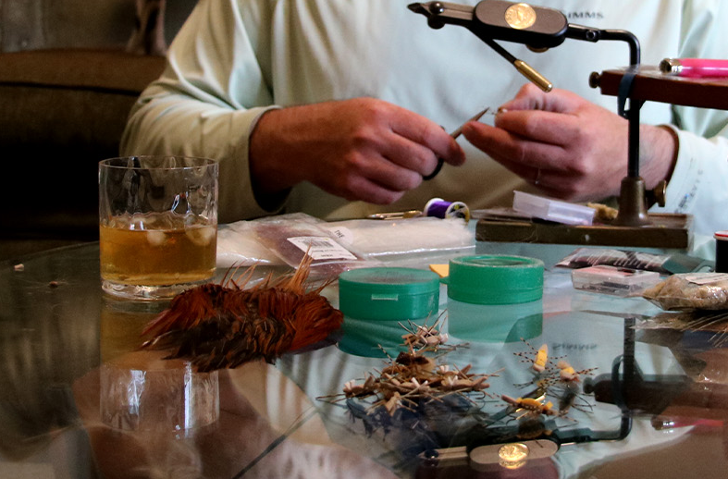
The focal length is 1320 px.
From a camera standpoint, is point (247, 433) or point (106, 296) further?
point (106, 296)

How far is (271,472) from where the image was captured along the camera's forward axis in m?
0.59

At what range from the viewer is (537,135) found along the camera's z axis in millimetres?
1046

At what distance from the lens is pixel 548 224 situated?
3.35 ft

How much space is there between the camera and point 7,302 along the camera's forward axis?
3.00 ft

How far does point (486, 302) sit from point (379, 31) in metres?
0.57

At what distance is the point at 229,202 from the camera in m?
1.26

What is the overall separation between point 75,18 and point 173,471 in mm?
1722

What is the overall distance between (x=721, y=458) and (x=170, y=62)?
37.7 inches

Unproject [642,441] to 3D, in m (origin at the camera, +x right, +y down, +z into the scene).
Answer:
(0.13, 0.09, 0.61)

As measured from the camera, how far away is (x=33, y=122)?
1817mm

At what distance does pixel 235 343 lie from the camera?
0.75m

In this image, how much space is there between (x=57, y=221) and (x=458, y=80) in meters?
0.76

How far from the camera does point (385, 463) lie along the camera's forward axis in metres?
0.59

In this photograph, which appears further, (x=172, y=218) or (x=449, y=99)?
(x=449, y=99)

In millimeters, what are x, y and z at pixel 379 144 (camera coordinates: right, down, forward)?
(13, -77, 1071)

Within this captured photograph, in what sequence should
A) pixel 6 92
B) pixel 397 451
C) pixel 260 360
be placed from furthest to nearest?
pixel 6 92
pixel 260 360
pixel 397 451

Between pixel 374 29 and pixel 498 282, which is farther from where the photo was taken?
pixel 374 29

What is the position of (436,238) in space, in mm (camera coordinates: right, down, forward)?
(56, -1, 1021)

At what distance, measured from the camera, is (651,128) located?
3.74 ft

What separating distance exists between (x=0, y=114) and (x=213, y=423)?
127 cm

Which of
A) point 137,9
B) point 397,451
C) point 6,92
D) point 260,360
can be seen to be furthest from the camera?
point 137,9

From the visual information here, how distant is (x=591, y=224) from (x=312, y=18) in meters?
0.49
